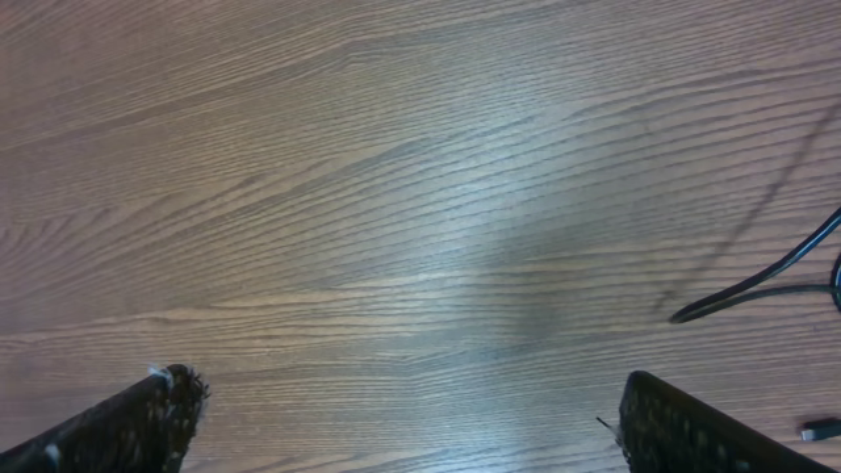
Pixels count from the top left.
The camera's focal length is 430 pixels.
Vertically, in the gripper's view, how far is the plug located at [818, 430] from the jaws' center line? [cm] -> down 19.9
Would the hand remain short of the plug located at [818, 430] following a 40 centimetres forward move along its axis? -> Nope.
Which way, and how far, should the hand shift sideways to be centered on the plug located at [818, 430]? [cm] -> right 30.4
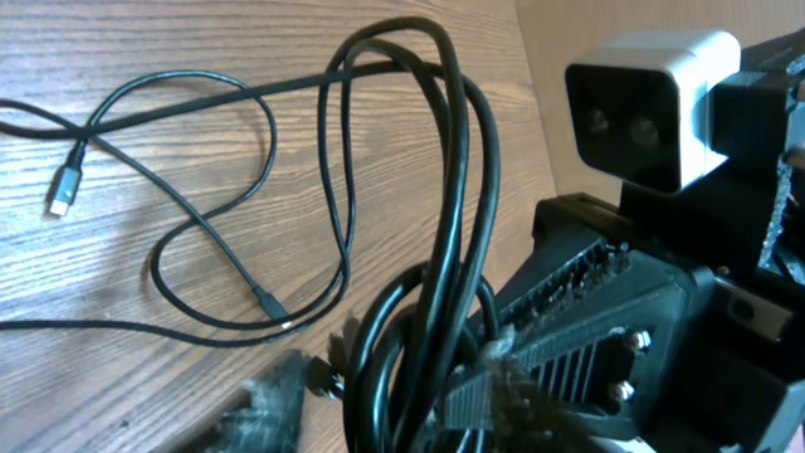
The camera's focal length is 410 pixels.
Would the hand remain short of the small dark plug located at [272, 306] following a 8.5 centimetres forward move along its axis? -> Yep.
Which way, and how far, should the hand shift sideways to be centered on the silvery plug located at [59, 199]? [cm] -> left 19.8
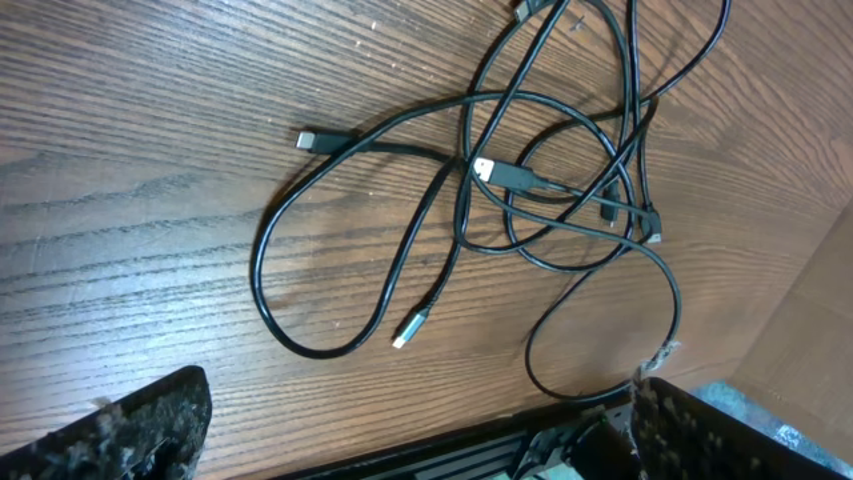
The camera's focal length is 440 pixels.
Would the hand remain short of the knot located at [535, 187] following a 40 centimetres forward move along its axis? -> Nope.
Which way, and how far, should the hand shift sideways to be centered on the knot located at [535, 187]? [cm] -> right 7.2
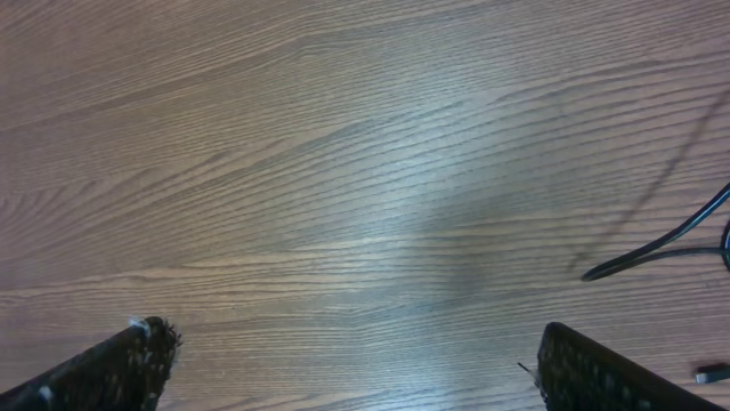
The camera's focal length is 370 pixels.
Would the hand remain short of the small silvery plug located at [710, 373] following a 30 centimetres forward move along its axis? -> Nope.
Which way, and how far, should the hand shift sideways to be centered on the small silvery plug located at [710, 373]? [cm] -> right 30.4
